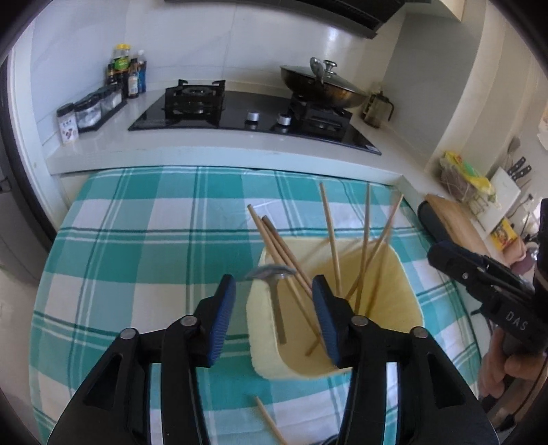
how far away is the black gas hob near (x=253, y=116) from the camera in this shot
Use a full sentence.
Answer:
The estimated depth of the black gas hob near (x=253, y=116) from the camera is 49.8 cm.
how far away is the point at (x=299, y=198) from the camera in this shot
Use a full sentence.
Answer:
The estimated depth of the point at (x=299, y=198) from the camera is 43.9 cm.
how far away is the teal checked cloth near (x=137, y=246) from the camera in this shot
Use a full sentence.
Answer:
The estimated depth of the teal checked cloth near (x=137, y=246) from the camera is 28.3 cm.
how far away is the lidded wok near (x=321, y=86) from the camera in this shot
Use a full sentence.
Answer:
The estimated depth of the lidded wok near (x=321, y=86) from the camera is 48.9 cm.
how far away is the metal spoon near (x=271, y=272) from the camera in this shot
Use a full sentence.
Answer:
The estimated depth of the metal spoon near (x=271, y=272) from the camera is 17.0 cm.
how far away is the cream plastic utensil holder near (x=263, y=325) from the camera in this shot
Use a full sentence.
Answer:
The estimated depth of the cream plastic utensil holder near (x=263, y=325) from the camera is 16.2 cm.
